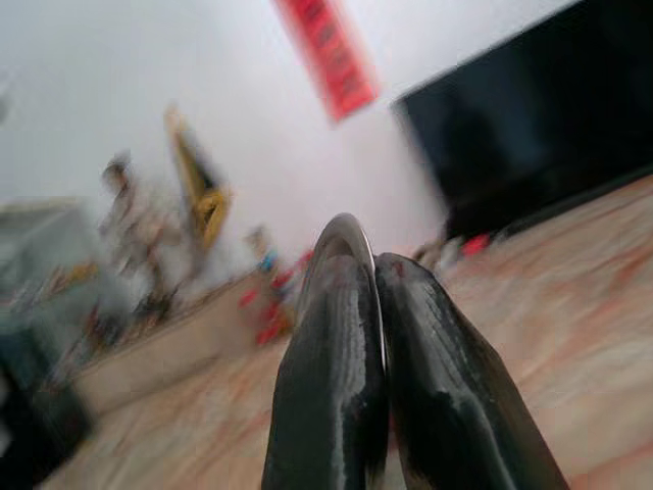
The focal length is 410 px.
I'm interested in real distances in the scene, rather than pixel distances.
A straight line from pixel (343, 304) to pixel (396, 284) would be 0.013 m long.
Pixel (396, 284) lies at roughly 0.078 m from the camera.
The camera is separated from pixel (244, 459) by 0.613 m.
